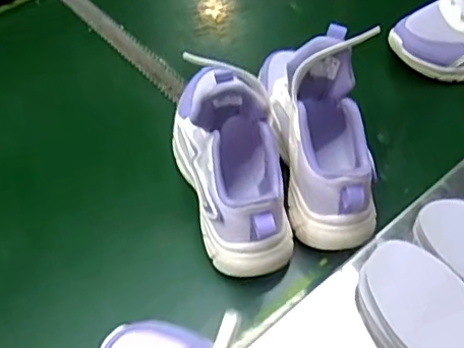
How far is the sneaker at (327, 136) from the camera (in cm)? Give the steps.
Edge pixels: (332, 23), (326, 250)
True size across the line of sight ≈ 21.5 cm
Apparent size = sqrt((332 - 326)^2 + (250 - 23)^2) = 227 px
Focal length ≈ 590 px
Distance = focal length * true size / apparent size = 590 * 21.5 / 227 = 55.9 cm
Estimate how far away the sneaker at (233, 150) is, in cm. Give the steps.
Edge pixels: (205, 58), (250, 277)
True size across the line of sight ≈ 21.0 cm
Apparent size = sqrt((250 - 205)^2 + (277 - 58)^2) = 224 px
Distance = focal length * true size / apparent size = 590 * 21.0 / 224 = 55.3 cm
